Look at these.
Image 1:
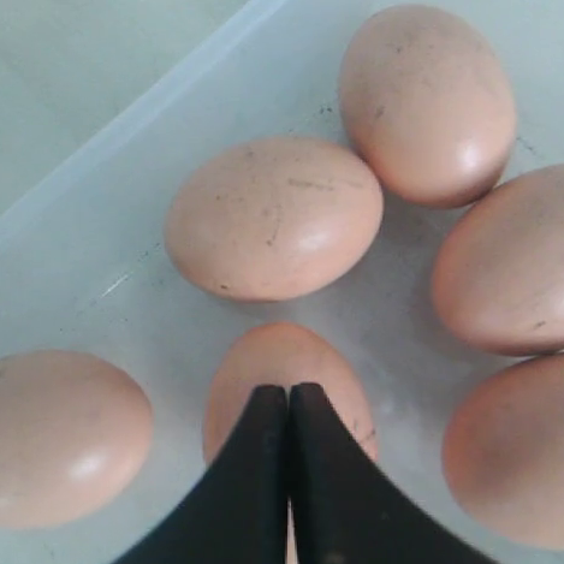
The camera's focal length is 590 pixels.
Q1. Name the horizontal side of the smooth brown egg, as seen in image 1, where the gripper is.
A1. Left

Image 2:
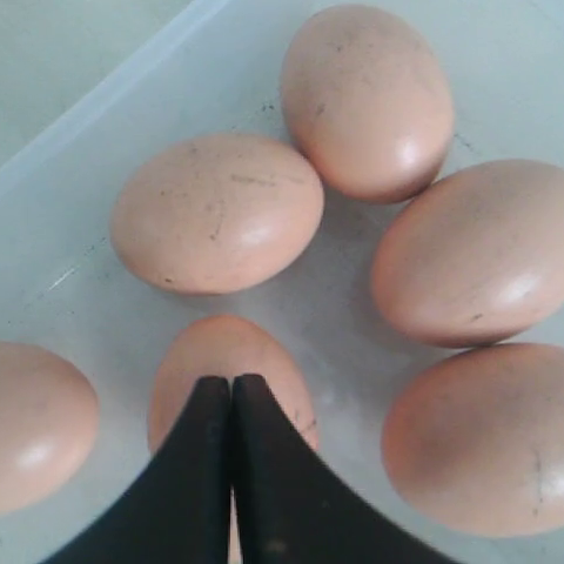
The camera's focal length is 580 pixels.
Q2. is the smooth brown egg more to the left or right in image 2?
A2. Right

